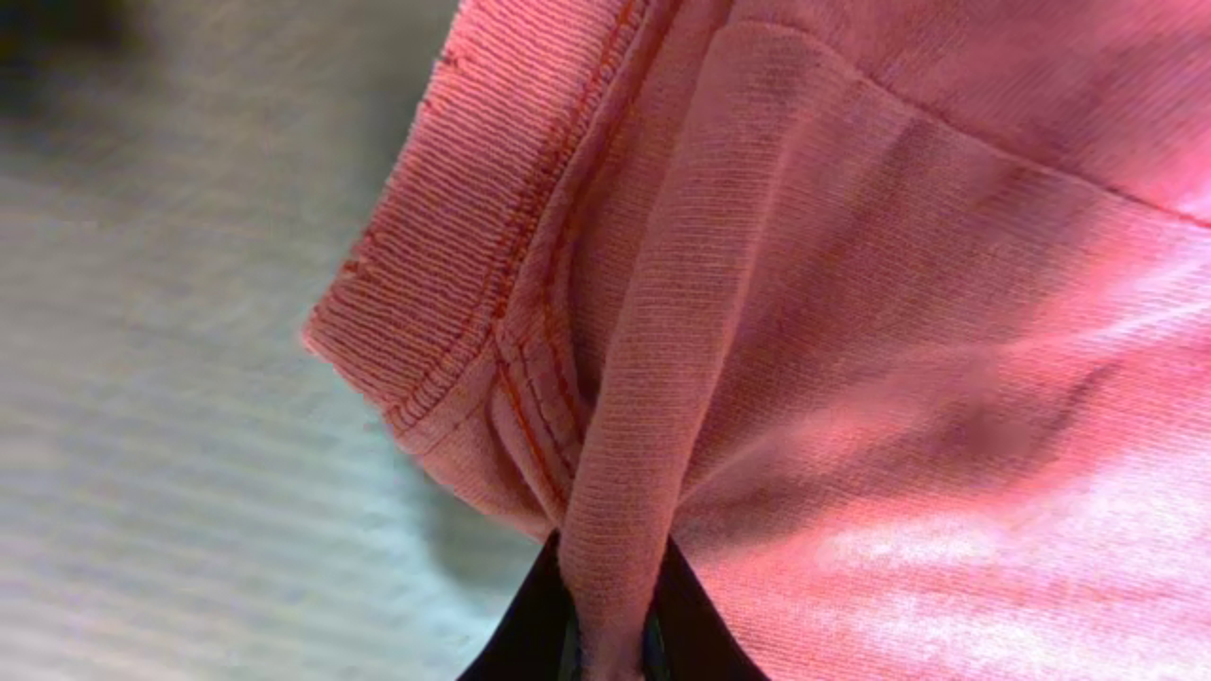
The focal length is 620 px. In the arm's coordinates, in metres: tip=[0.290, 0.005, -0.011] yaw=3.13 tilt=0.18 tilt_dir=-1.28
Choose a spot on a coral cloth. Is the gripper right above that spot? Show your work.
Coral cloth: at (625, 547)
Where the gripper would land: (604, 558)
Offset right in the image ≈ 0.004 m
Offset up in the image ≈ 0.012 m
Image right, in the arm's axes = (cos(yaw), sin(yaw)) = (cos(3.13), sin(3.13)) = (-1.000, 0.012)
Image up, in the arm's axes = (-sin(yaw), cos(yaw)) = (-0.012, -1.000)
Move = offset right × image right + offset up × image up = 0.004 × (-1.000, 0.012) + 0.012 × (-0.012, -1.000) = (-0.004, -0.012) m
Target = tip + move = (0.290, 0.005) + (-0.004, -0.012) = (0.286, -0.007) m
Length of the move = √((-0.004)² + (-0.012)²) = 0.013 m
Lined up (within 0.02 m)? 0.013 < 0.02, so yes
